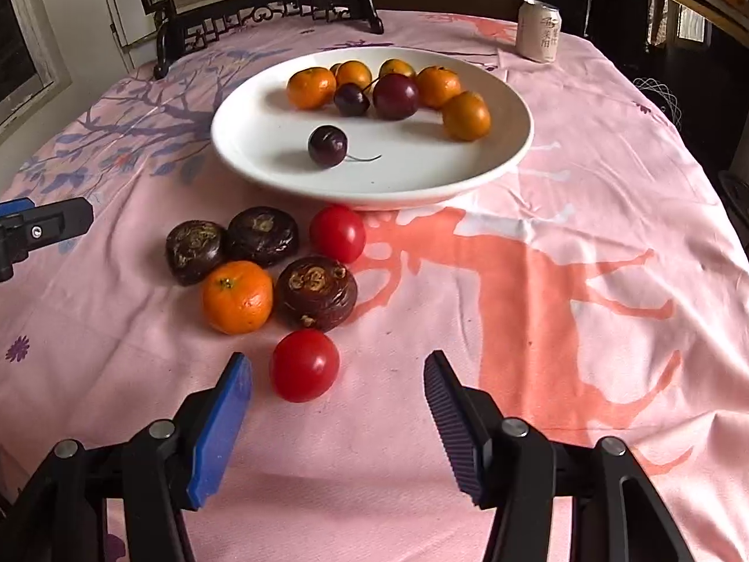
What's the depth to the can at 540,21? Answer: 35 centimeters
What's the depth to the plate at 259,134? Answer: 28 centimeters
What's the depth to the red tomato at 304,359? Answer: 14 centimeters
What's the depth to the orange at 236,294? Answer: 16 centimeters
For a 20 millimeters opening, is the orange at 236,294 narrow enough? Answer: no
